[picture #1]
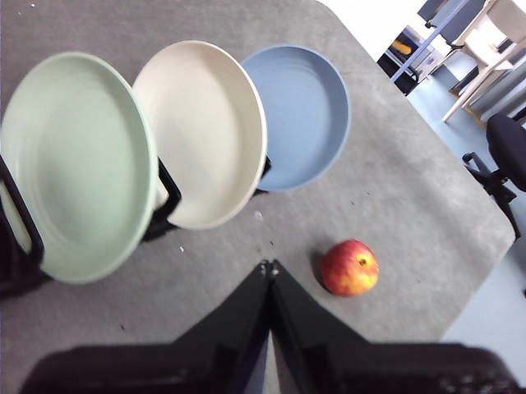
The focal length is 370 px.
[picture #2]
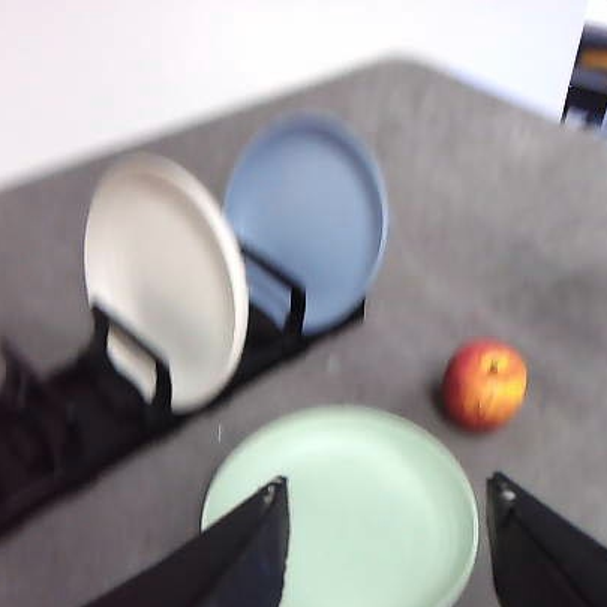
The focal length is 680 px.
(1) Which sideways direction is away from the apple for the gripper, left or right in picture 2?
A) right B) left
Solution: B)
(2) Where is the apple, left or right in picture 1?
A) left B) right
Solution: B)
